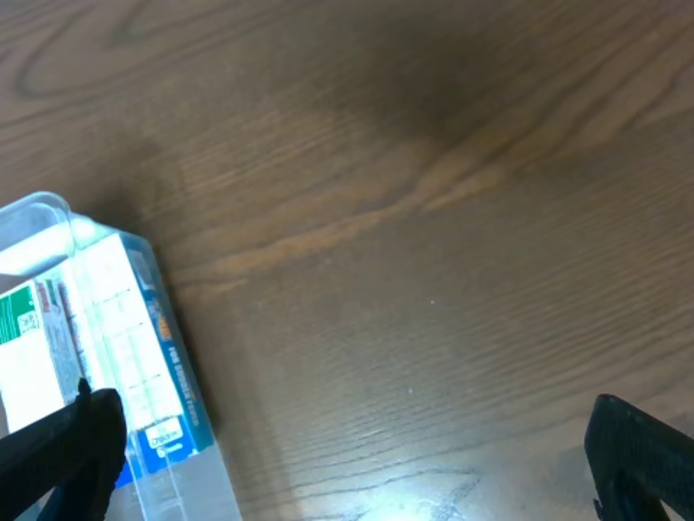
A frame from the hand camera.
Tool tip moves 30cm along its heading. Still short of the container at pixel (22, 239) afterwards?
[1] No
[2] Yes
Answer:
1
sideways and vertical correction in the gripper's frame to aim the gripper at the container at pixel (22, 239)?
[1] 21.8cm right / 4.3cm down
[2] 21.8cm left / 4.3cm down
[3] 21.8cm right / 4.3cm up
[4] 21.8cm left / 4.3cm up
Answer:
2
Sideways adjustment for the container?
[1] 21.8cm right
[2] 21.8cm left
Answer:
2
